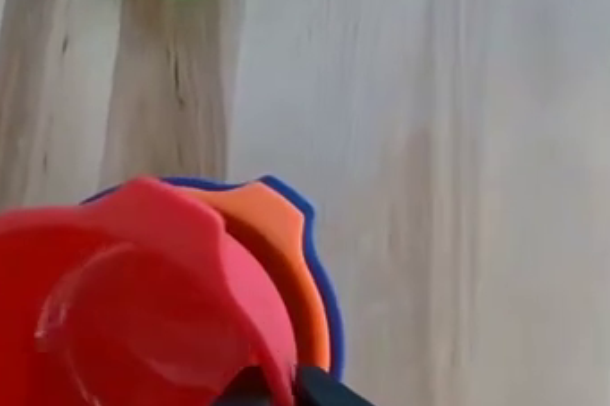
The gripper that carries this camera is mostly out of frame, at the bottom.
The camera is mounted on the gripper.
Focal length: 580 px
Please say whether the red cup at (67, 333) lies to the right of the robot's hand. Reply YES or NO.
NO
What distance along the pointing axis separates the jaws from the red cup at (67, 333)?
1.7 cm
